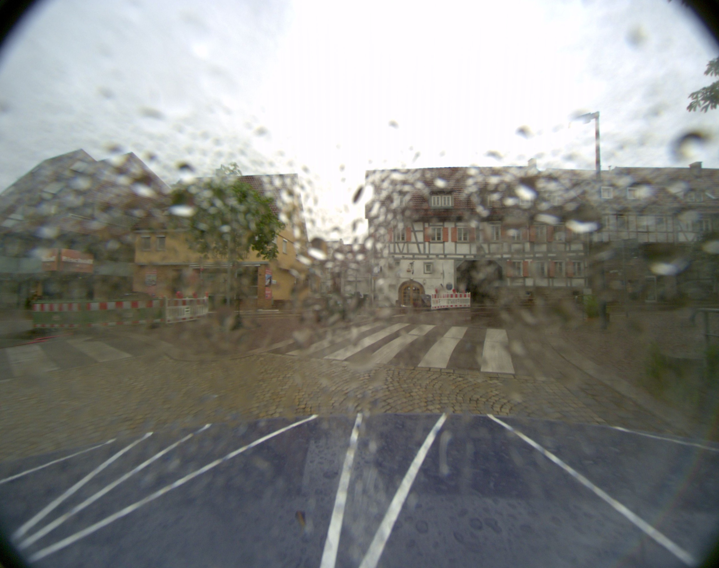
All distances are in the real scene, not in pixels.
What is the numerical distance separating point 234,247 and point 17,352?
5.99 m

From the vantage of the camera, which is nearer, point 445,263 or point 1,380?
point 1,380

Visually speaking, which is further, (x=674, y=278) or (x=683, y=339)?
(x=674, y=278)

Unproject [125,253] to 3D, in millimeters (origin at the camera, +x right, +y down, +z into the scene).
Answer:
(-21247, -2953, 22752)

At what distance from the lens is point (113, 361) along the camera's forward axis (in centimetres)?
564

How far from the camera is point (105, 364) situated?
537 cm

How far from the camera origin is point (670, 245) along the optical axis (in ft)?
65.3

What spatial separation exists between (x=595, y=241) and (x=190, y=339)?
26405 millimetres

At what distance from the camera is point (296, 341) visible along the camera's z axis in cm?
730

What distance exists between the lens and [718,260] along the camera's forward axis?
15.7 ft

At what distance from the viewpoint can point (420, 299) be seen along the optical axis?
19.7 m

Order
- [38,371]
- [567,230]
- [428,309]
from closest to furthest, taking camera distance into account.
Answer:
[38,371], [428,309], [567,230]

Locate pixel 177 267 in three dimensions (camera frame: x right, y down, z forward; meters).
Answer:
(-14.11, -1.47, 19.39)

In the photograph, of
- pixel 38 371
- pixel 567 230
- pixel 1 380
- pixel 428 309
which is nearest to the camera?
pixel 1 380

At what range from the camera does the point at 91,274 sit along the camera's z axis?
19.7 metres

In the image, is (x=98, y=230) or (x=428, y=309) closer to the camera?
(x=428, y=309)

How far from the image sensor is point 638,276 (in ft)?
64.9

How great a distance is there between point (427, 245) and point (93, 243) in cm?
2745

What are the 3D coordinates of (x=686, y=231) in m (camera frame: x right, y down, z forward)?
(25.61, -4.36, 19.88)

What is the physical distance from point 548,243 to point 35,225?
39.0 meters

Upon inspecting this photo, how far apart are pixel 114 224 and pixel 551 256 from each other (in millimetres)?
35441

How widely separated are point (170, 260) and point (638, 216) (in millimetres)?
36544

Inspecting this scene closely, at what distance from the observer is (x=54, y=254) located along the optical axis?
18.2 meters
